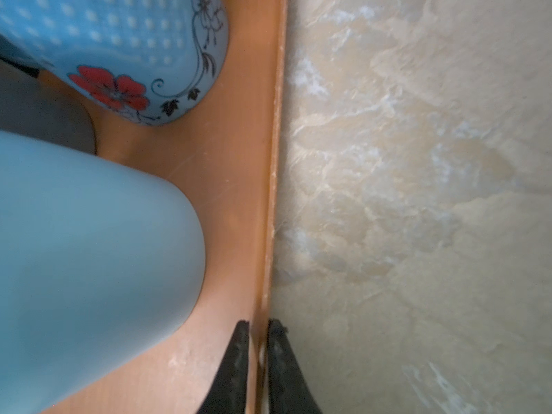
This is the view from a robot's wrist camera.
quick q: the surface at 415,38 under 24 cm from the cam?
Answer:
Yes
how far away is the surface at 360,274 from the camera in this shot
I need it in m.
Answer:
0.097
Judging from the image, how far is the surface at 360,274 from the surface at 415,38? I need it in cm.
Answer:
9.7
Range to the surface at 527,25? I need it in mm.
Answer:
97
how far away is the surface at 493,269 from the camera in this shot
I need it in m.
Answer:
0.089
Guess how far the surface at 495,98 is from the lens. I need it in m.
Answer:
0.097
